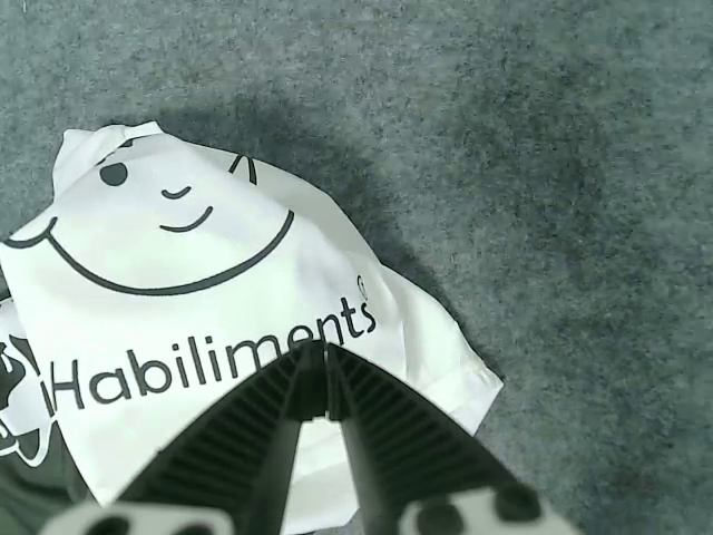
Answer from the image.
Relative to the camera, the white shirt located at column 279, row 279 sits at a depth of 0.194 metres.
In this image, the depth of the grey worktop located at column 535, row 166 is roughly 0.265 metres.
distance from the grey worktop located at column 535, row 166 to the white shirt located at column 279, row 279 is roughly 0.154 metres
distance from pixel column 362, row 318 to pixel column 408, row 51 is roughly 0.153 metres
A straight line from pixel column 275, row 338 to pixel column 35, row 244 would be 0.090 metres long.
